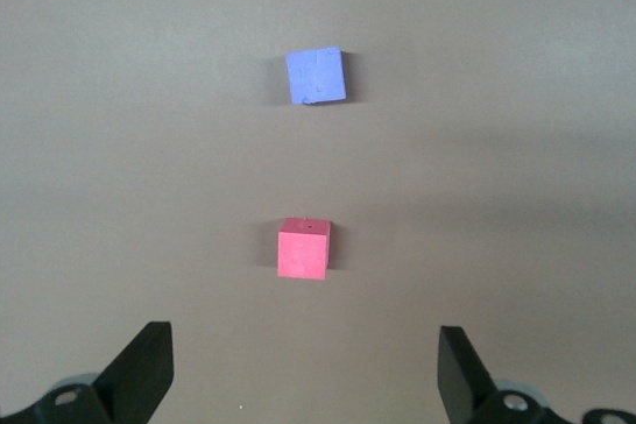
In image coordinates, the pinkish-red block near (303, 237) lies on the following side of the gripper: left.
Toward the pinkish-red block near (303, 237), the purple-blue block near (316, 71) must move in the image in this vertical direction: down.
